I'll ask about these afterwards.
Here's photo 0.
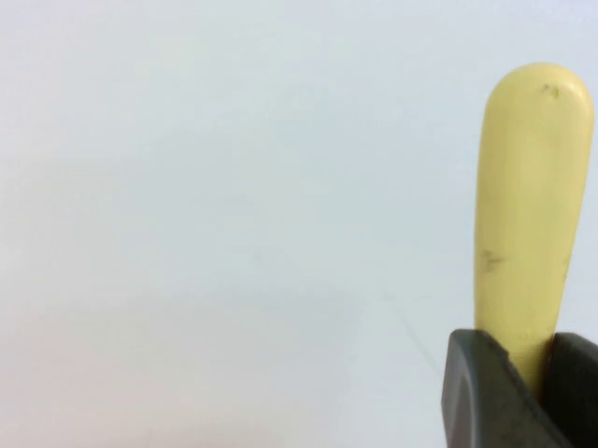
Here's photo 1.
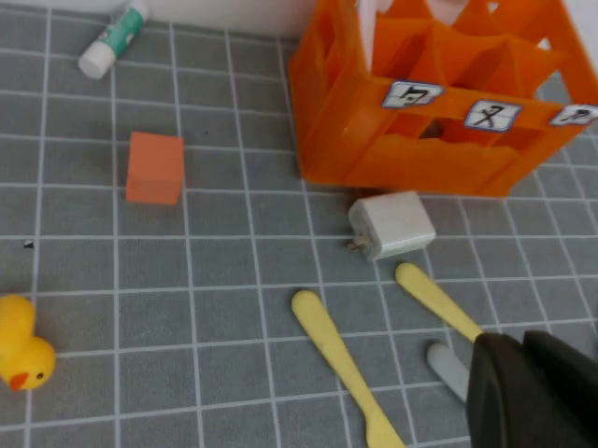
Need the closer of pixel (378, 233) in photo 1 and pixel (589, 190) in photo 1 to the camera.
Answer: pixel (378, 233) in photo 1
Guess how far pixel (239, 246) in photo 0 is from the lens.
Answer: 25.4 centimeters
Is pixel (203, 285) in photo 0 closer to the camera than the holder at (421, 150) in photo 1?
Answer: yes
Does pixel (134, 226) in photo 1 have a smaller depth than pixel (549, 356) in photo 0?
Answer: no
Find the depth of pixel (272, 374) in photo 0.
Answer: 28.8 centimeters
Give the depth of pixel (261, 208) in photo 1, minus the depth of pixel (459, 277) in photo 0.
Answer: 11.3 centimeters
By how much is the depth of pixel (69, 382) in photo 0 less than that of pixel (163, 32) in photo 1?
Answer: 25.2 centimeters
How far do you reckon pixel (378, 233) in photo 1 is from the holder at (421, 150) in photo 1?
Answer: 7.3 centimeters
